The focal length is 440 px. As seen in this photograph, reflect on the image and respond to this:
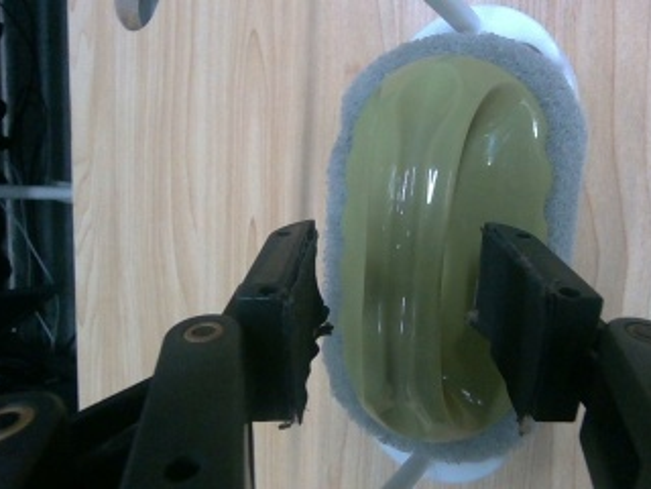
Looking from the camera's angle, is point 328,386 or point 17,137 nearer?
point 328,386

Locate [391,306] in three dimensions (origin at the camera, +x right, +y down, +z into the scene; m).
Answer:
(0.018, 0.017, 0.121)

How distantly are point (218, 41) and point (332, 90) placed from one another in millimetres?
85

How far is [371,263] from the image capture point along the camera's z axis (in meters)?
0.121

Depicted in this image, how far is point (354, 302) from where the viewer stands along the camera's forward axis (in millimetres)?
126

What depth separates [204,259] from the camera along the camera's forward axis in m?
0.269

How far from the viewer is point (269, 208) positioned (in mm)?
235

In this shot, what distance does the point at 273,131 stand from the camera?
9.04 inches

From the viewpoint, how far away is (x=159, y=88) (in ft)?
0.924

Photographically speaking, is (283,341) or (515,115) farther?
(515,115)

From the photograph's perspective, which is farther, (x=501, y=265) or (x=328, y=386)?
(x=328, y=386)

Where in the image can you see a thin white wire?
(409, 469)

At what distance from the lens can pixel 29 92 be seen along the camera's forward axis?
1.521 m

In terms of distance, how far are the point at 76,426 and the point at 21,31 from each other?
1902mm

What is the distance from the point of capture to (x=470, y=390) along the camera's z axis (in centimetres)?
11.2

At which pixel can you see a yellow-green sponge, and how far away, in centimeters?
[440, 267], 9.7 centimeters

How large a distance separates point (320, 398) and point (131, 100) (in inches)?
8.87

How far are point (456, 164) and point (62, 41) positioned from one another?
167.2 cm

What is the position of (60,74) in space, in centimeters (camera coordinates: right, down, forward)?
(-82.0, -52.8, 142.6)
